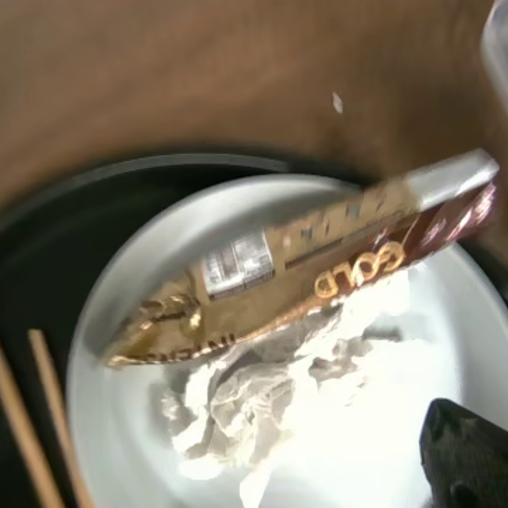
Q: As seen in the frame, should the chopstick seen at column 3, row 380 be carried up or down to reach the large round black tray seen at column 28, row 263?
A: Up.
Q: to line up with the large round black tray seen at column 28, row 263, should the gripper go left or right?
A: Left.
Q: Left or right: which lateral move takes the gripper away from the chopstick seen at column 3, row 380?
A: Right.
